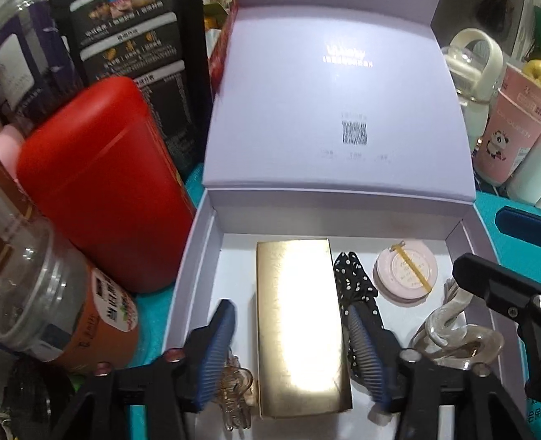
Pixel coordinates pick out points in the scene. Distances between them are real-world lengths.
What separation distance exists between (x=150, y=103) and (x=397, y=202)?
0.22 meters

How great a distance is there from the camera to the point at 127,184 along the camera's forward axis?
0.13 metres

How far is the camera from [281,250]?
0.490 feet

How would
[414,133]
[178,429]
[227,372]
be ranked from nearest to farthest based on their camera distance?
[178,429], [227,372], [414,133]

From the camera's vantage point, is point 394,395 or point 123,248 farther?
point 123,248

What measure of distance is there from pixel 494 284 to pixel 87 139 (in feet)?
0.67

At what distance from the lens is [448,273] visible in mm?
186

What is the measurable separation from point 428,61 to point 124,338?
35.6 cm

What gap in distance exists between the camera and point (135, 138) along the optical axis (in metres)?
0.13

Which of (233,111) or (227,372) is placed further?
(233,111)

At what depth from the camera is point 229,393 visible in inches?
4.62

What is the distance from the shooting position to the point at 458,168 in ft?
0.55

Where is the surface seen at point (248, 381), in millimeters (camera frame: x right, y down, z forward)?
(-14, 89, 122)

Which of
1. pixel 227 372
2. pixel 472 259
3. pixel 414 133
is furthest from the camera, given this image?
pixel 414 133

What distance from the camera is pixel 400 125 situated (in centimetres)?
17.7

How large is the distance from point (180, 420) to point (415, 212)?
20.4 centimetres

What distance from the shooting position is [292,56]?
0.639 feet

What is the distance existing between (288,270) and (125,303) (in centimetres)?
12.2

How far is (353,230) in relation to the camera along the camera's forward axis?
207mm

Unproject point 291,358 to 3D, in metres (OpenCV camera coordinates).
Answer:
(0.009, 0.067, 0.111)

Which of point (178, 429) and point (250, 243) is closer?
point (178, 429)

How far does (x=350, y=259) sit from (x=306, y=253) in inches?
2.18

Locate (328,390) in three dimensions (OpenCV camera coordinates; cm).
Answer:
(2.6, 8.0, 9.9)
